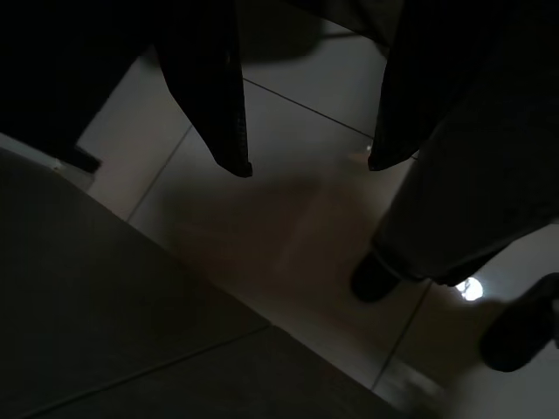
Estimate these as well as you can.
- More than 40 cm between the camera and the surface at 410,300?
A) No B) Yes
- B
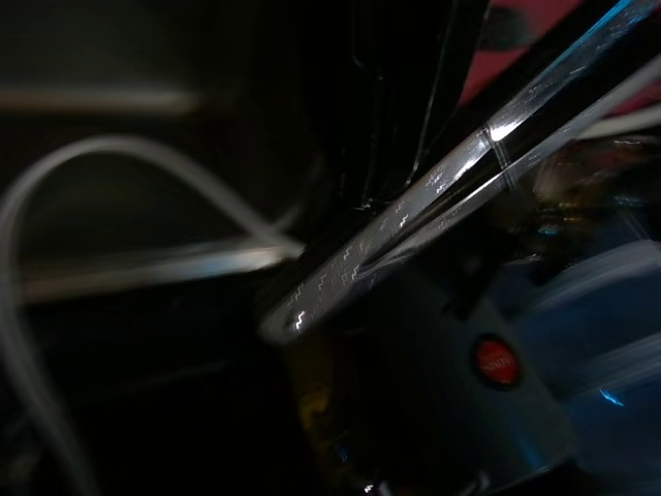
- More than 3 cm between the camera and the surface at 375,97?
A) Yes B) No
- A
